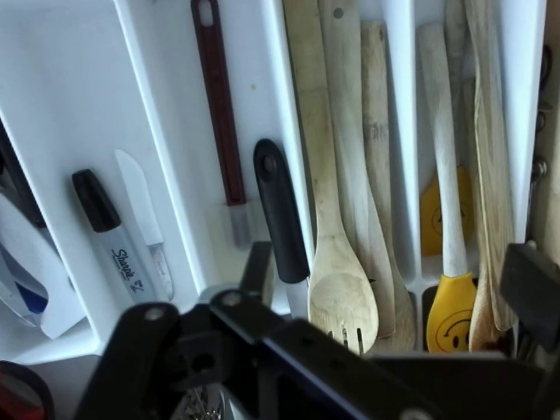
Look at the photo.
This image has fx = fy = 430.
viewer distance to the point at (x=146, y=291): 15 inches
Euclidean distance the point at (x=338, y=134) to the pale handle at (x=451, y=226): 5 inches
the pale handle at (x=451, y=226) distance from viewpoint: 14 inches
the slotted wooden spoon at (x=343, y=298) observed depth: 14 inches
depth of the point at (x=534, y=160): 14 inches
distance the point at (x=267, y=25) to the slotted wooden spoon at (x=343, y=298): 9 inches
